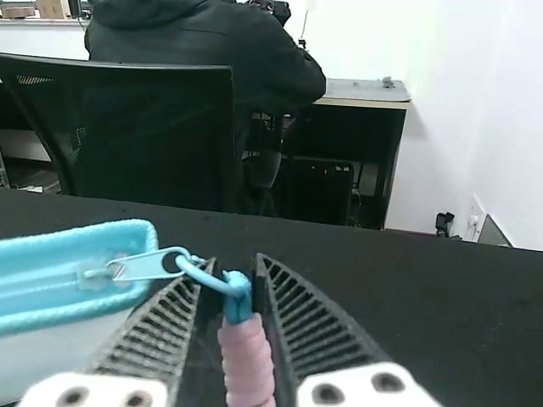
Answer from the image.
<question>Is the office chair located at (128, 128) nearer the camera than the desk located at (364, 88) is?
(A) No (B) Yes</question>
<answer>B</answer>
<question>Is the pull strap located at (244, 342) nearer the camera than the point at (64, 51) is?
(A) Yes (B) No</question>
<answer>A</answer>
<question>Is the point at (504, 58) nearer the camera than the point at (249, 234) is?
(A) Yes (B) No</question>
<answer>B</answer>
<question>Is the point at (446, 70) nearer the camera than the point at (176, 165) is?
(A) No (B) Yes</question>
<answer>A</answer>
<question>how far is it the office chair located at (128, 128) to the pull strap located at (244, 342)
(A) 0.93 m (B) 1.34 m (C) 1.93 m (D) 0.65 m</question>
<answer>D</answer>
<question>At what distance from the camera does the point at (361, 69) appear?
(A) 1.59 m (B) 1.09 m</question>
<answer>A</answer>
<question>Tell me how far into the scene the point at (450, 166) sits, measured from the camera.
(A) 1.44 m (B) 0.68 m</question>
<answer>A</answer>
